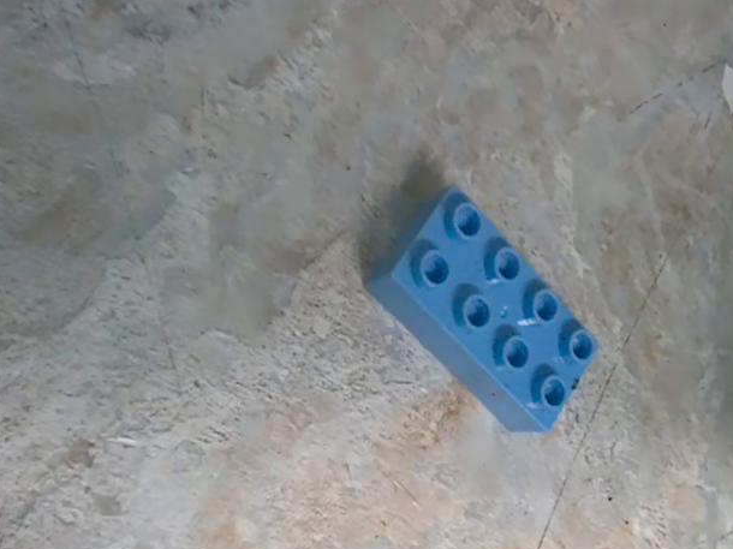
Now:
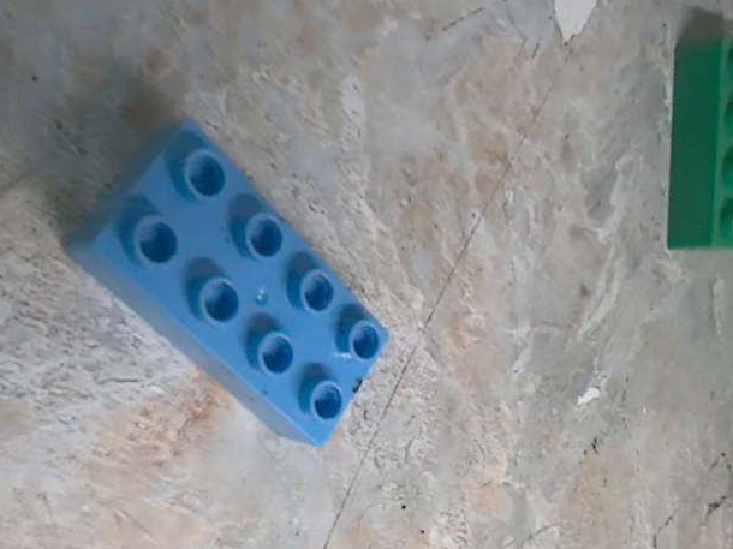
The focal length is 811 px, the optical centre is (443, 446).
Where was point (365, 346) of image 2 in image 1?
[581, 351]
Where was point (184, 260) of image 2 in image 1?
[452, 283]
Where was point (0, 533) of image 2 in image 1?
[318, 491]
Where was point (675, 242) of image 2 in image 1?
out of view
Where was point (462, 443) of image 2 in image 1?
[657, 448]
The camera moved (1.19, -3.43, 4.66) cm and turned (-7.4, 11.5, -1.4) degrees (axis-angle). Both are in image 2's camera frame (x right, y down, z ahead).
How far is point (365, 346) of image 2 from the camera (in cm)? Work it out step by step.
Same point in image 1: (581, 351)
Lens distortion: small
Without the rotation = (581, 351) rotated by (7.4, -11.5, 1.4) degrees = (422, 246)
Disparity in y = 246 - 346 = -100 px
Pixels from centre = 246 - 446 = -200 px
Depth = (focal length * move down - pixels from centre * move ahead) / disparity = (811 * (-3.43) - (-200) * 4.66) / (-100) = (-2781.73 - (-932)) / (-100) = -1849.73 / (-100) = 18.5 cm
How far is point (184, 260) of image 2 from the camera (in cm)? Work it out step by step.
Same point in image 1: (452, 283)
Lens distortion: small, but non-square pixels can throw off triangulation
Depth ~ 16.0 cm
